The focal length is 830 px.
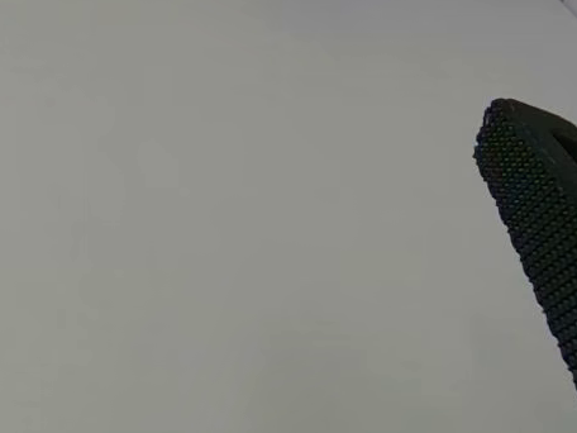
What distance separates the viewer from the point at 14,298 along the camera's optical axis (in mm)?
271

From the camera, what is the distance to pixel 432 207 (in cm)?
33.7

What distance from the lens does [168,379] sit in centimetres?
25.8

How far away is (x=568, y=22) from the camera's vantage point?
0.468 m

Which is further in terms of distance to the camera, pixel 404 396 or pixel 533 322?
pixel 533 322

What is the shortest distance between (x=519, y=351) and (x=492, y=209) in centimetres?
6.9

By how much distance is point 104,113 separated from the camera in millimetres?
357

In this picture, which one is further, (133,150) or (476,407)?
(133,150)

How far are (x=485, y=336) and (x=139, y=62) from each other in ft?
0.660

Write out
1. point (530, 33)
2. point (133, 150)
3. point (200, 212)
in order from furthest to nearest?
1. point (530, 33)
2. point (133, 150)
3. point (200, 212)

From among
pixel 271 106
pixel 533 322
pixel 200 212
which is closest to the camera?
pixel 533 322

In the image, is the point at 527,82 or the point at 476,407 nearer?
the point at 476,407

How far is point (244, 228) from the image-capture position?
31.4cm

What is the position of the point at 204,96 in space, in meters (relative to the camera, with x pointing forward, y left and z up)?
(0.377, 0.039, 0.055)

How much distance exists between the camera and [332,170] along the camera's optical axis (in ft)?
1.140

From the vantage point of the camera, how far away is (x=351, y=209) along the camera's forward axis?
33.0cm

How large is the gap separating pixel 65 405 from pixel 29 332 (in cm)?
3.2

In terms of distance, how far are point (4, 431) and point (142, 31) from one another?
0.240 metres

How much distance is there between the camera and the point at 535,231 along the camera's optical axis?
0.386 ft

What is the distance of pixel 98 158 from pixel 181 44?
0.326 feet

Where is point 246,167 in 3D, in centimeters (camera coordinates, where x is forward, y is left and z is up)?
(34.2, 1.9, 2.0)

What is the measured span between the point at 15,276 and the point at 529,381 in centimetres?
16.9

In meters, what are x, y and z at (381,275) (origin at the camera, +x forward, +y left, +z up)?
(0.306, -0.030, -0.020)
